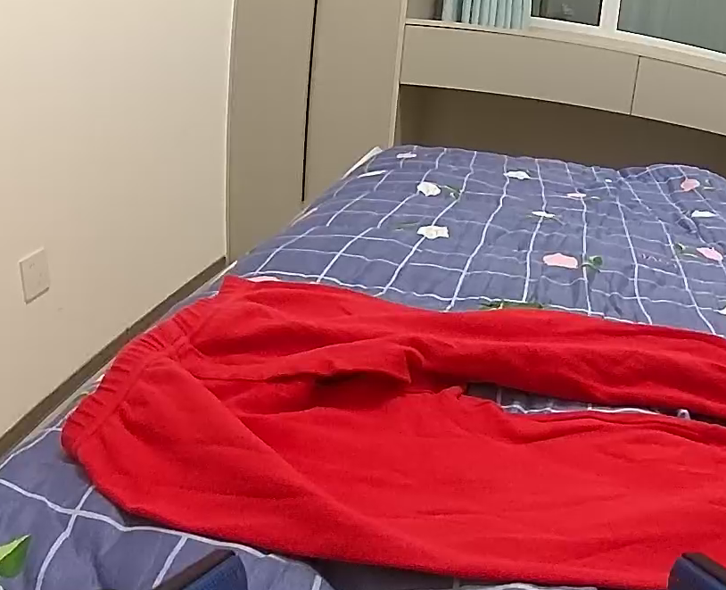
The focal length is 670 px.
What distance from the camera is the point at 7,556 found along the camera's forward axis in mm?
258

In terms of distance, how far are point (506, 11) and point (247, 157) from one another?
3.275 feet

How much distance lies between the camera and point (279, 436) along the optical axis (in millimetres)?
373

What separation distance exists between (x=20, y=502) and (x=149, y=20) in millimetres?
1507

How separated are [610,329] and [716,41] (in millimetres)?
2341

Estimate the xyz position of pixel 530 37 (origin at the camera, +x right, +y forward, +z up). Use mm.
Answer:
(447, 1751, 748)

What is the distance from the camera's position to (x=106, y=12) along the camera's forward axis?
135.2 centimetres

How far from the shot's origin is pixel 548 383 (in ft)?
1.409

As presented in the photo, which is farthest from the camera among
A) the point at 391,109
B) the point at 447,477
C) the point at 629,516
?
the point at 391,109

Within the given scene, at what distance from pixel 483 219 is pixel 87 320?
1.020 metres

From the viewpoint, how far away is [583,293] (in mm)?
635

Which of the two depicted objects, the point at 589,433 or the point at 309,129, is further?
the point at 309,129

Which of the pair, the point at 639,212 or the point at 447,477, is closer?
the point at 447,477

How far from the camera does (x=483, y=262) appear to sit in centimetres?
70.7

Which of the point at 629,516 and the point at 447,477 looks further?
the point at 447,477

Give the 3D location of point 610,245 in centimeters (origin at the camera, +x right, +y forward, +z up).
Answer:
(31.7, 81.8, 7.0)

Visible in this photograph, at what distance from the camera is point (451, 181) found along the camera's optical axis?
109.8 cm

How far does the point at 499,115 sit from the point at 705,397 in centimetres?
172.6

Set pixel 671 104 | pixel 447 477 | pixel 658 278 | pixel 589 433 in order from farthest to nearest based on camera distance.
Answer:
pixel 671 104 > pixel 658 278 > pixel 589 433 > pixel 447 477

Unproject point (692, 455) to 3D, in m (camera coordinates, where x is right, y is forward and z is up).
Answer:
(0.204, 0.367, -0.096)

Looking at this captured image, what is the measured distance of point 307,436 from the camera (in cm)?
37.2

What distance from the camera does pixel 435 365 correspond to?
42.7cm

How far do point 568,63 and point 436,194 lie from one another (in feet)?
3.292
